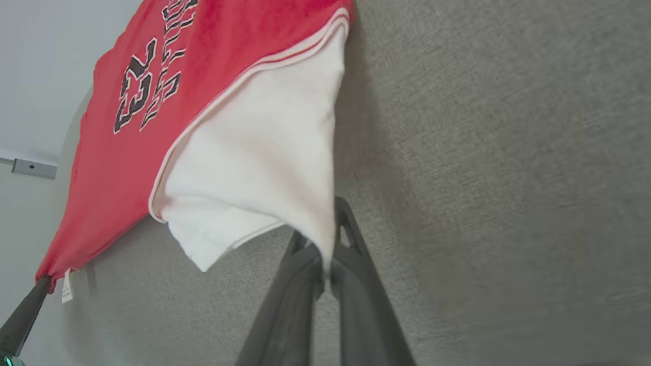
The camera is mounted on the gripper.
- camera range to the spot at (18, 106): 78.0 cm.
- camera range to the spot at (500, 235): 12.2 cm.
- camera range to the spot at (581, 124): 9.9 cm.
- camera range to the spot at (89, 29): 62.1 cm.
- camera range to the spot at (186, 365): 23.8 cm.
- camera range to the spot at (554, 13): 10.5 cm.
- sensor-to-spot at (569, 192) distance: 10.5 cm.
